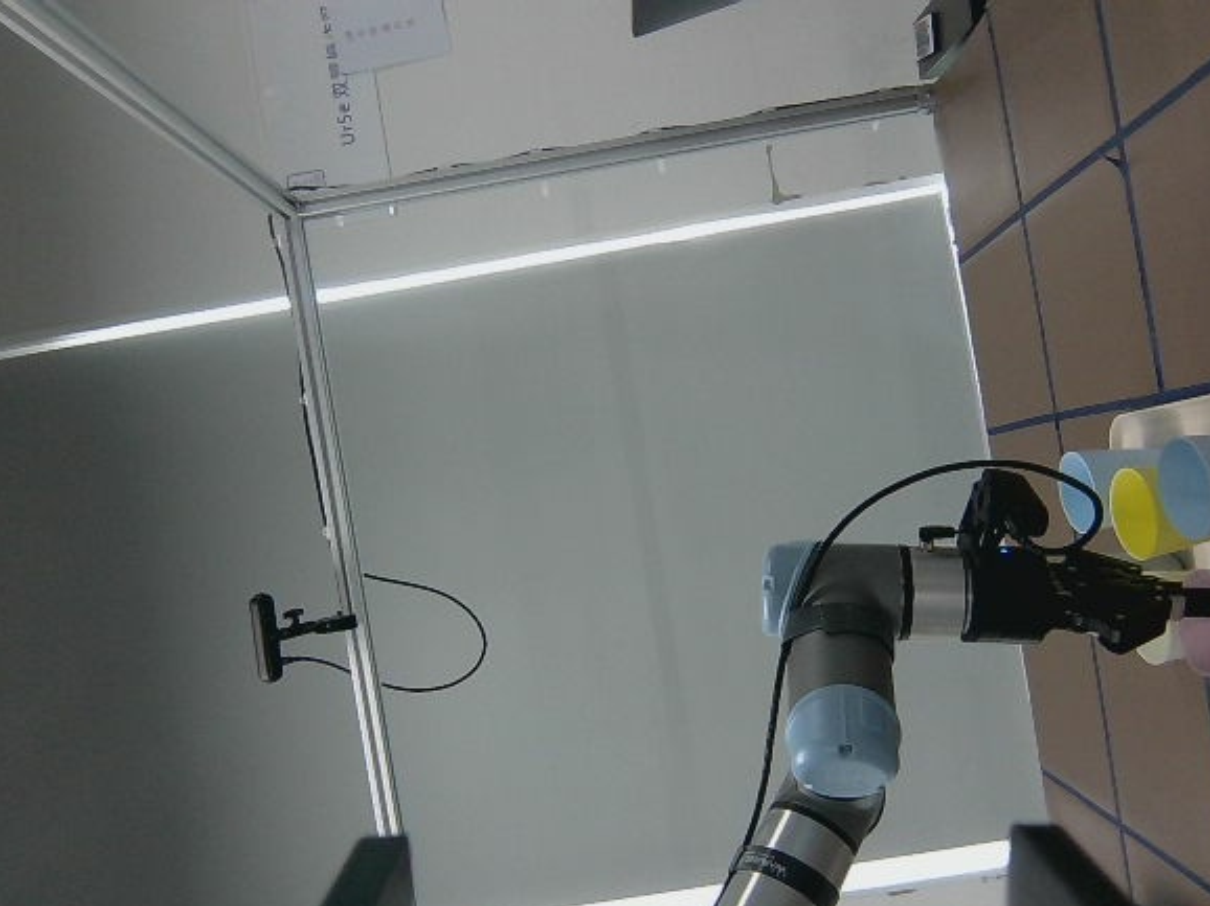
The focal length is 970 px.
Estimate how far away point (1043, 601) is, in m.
0.704
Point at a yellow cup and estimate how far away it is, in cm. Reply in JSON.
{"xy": [1146, 532], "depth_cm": 80.2}
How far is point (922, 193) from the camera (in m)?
2.432
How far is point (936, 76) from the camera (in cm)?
130.4
